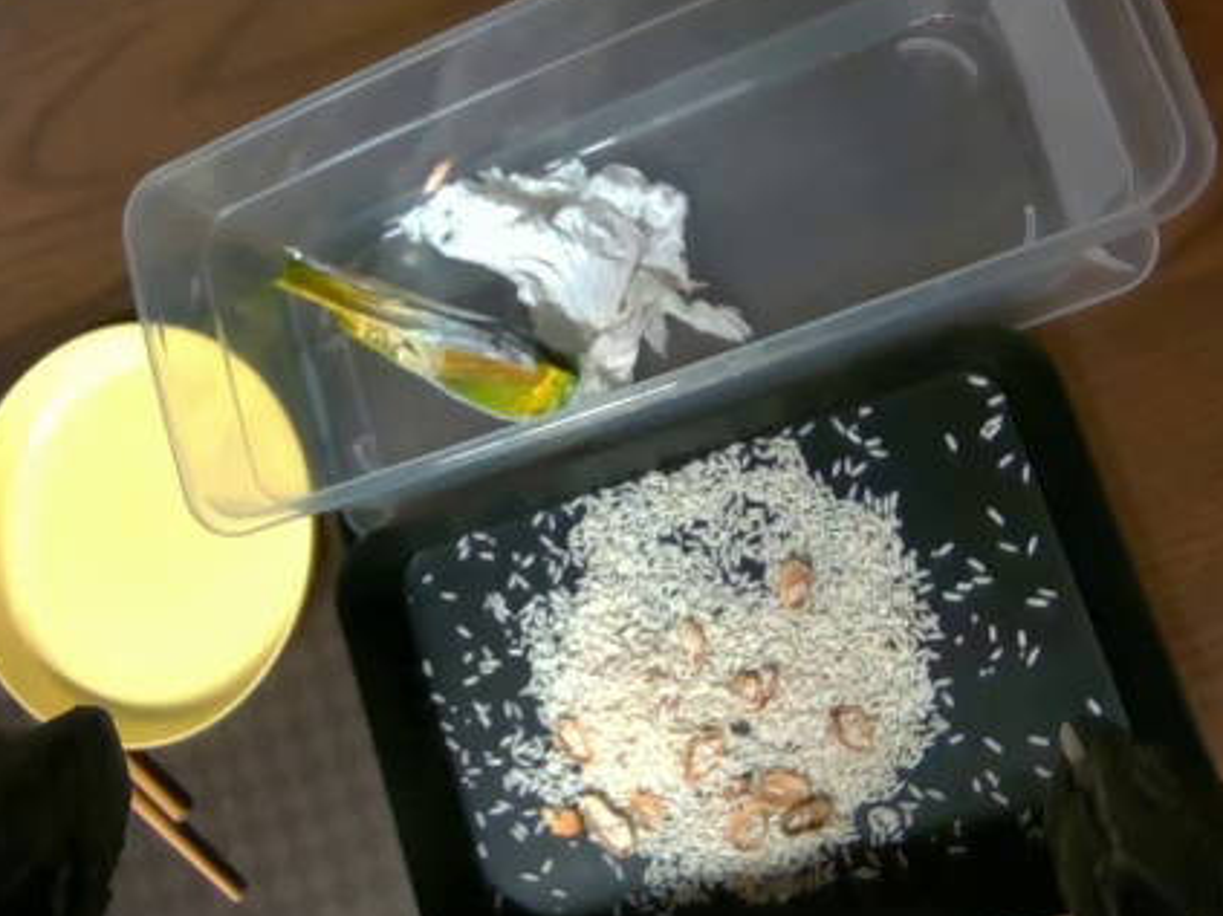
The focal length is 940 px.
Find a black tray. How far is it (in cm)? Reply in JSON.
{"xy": [920, 394], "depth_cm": 34.8}
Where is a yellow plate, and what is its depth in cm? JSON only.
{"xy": [131, 605], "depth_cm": 42.8}
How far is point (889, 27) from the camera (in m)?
0.361
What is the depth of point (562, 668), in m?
0.374
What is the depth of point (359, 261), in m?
0.406
